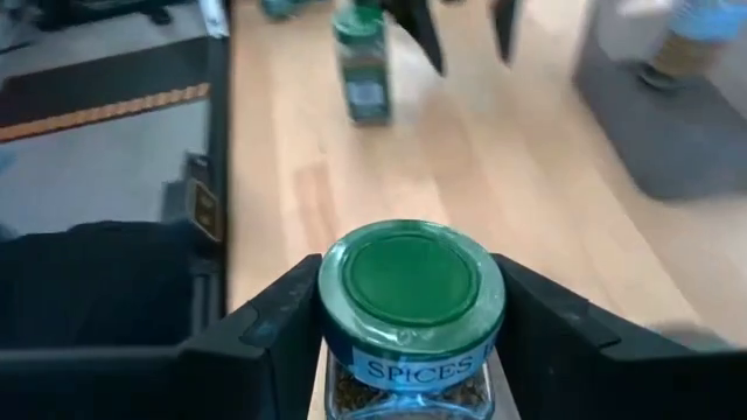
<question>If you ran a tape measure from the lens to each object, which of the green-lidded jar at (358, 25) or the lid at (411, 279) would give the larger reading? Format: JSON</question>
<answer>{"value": "the green-lidded jar"}</answer>
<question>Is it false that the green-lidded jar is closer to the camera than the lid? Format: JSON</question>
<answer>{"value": "yes"}</answer>
